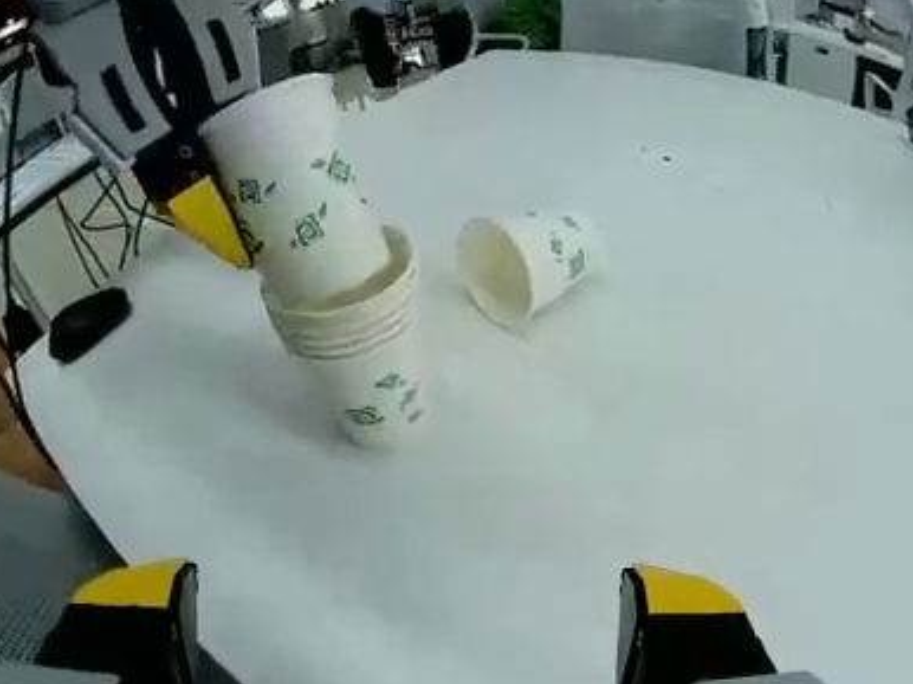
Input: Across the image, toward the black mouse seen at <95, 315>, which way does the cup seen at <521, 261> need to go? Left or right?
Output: left
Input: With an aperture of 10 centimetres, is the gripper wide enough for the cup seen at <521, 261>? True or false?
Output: true
